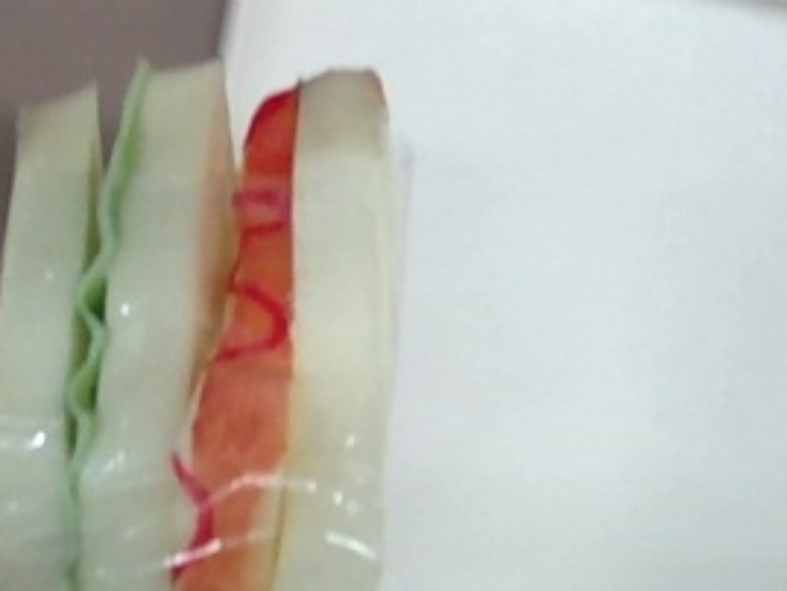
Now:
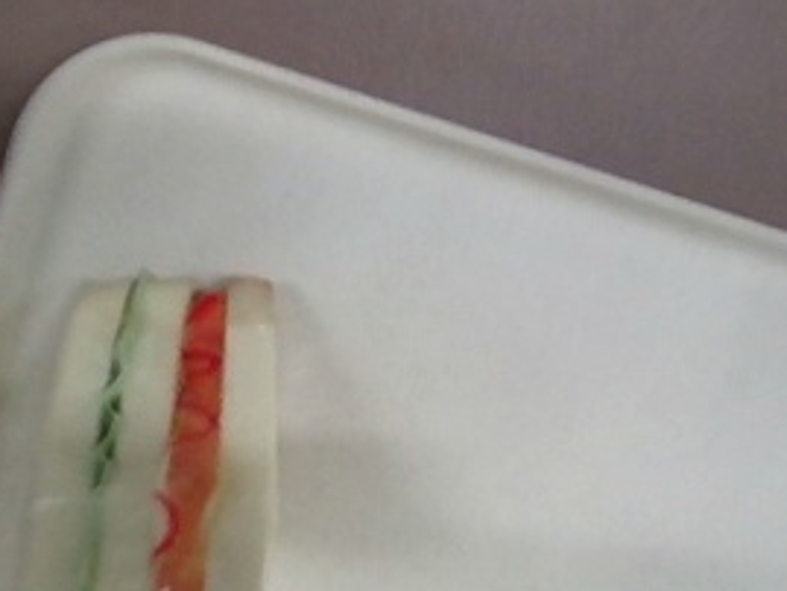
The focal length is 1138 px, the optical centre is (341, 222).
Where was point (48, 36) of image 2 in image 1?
out of view
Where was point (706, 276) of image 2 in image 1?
[775, 41]
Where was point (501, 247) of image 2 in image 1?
[611, 33]
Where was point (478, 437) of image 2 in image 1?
[605, 184]
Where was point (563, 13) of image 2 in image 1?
out of view
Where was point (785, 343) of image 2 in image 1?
out of view
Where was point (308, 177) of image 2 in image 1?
out of view
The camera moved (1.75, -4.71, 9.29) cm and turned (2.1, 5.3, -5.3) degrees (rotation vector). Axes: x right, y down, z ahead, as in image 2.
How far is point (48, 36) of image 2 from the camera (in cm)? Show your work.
In image 1: out of view, so can't triangulate
Depth: about 26.9 cm
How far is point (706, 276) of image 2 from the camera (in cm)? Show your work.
In image 1: (775, 41)
Lens distortion: small
Corrected for the turn = (775, 41) rotated by (-2.1, -5.3, 5.3) degrees = (669, 123)
Parallax in y = 123 - 276 = -153 px
Pixels from centre = 123 - 222 = -99 px
Depth = (focal length * move down - pixels from centre * move ahead) / parallax = (1138 * (-4.71) - (-99) * 9.29) / (-153) = (-5359.98 - (-919.71)) / (-153) = -4440.27 / (-153) = 29.0 cm
